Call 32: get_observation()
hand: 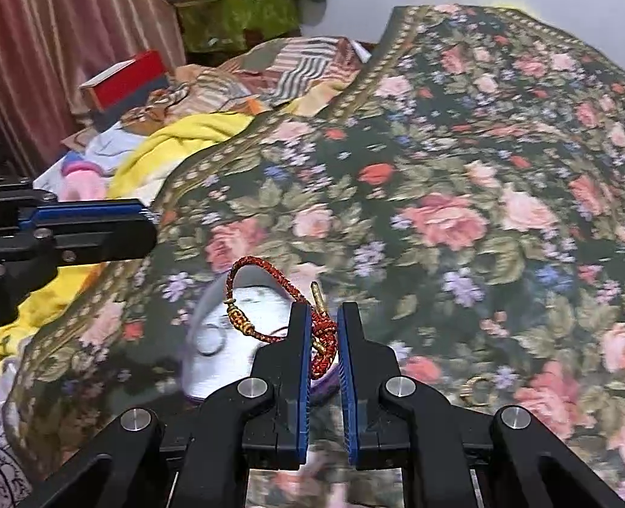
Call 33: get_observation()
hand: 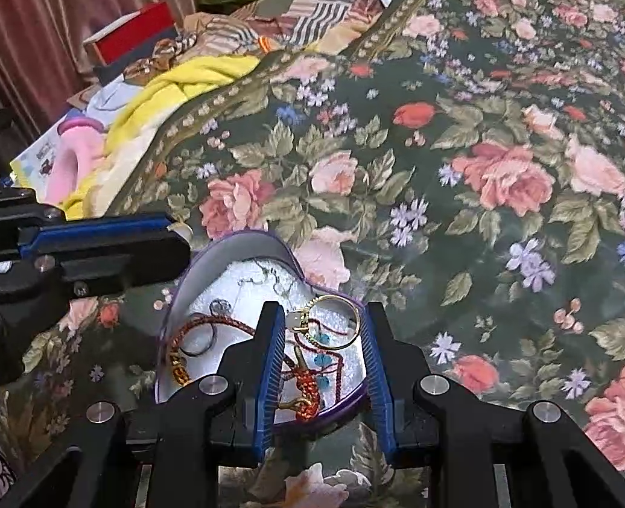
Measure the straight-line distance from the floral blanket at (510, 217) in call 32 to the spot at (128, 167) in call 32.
The distance separating the floral blanket at (510, 217) in call 32 and the spot at (128, 167) in call 32 is roughly 0.516 meters.
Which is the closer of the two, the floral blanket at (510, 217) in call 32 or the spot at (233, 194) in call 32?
Looking at the floral blanket at (510, 217) in call 32 and the spot at (233, 194) in call 32, the camera sits closer to the floral blanket at (510, 217) in call 32.
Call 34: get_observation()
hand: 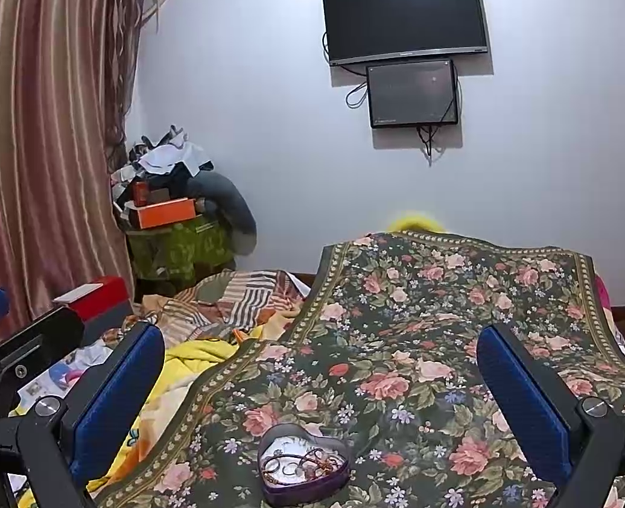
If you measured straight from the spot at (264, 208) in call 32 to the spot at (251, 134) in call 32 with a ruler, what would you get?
The Euclidean distance from the spot at (264, 208) in call 32 to the spot at (251, 134) in call 32 measures 0.150 meters.
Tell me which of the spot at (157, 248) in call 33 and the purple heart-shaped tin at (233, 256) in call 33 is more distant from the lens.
Of the spot at (157, 248) in call 33 and the purple heart-shaped tin at (233, 256) in call 33, the one with the larger depth is the purple heart-shaped tin at (233, 256) in call 33.
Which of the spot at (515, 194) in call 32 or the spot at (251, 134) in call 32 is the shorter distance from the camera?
Between the spot at (515, 194) in call 32 and the spot at (251, 134) in call 32, the one more in the foreground is the spot at (515, 194) in call 32.
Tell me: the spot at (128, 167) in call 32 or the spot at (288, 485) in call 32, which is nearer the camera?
Comparing the spot at (128, 167) in call 32 and the spot at (288, 485) in call 32, the smaller distance from the camera belongs to the spot at (288, 485) in call 32.
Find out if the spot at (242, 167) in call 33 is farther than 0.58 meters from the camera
Nope
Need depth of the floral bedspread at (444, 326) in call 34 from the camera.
The distance between the camera and the floral bedspread at (444, 326) in call 34 comes out to 0.664 meters.
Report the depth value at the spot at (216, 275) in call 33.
Seen from the camera, the spot at (216, 275) in call 33 lies at a depth of 0.185 meters.
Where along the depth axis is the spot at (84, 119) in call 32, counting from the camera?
The distance between the lens and the spot at (84, 119) in call 32 is 1.433 meters.
